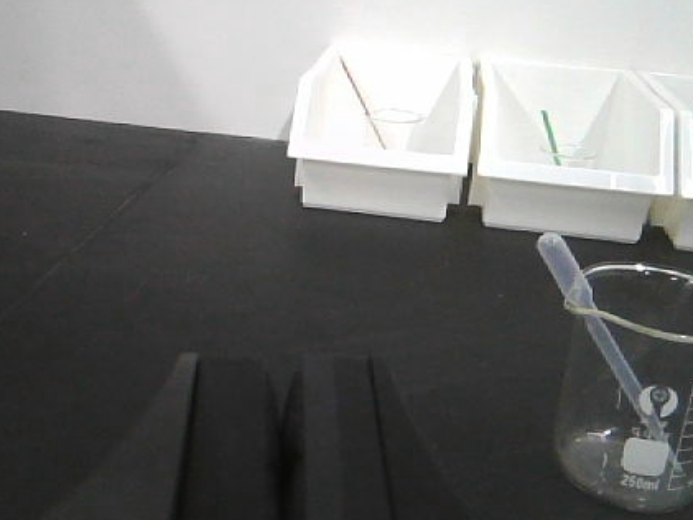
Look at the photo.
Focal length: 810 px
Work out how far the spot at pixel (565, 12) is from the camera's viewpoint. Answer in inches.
33.3 inches
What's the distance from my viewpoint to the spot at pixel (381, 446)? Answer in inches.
3.7 inches
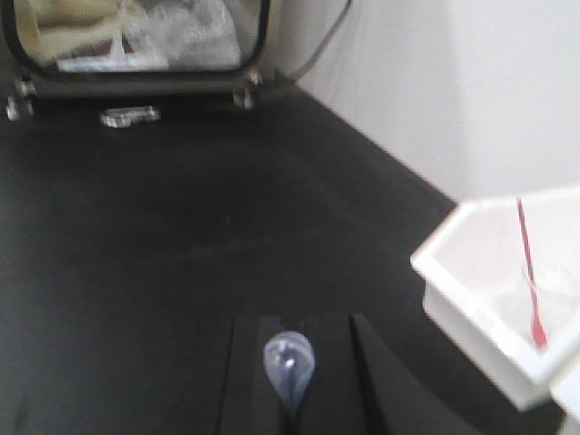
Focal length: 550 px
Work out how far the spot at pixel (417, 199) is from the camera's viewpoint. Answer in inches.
30.1 inches
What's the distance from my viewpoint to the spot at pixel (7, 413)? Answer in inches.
15.5 inches
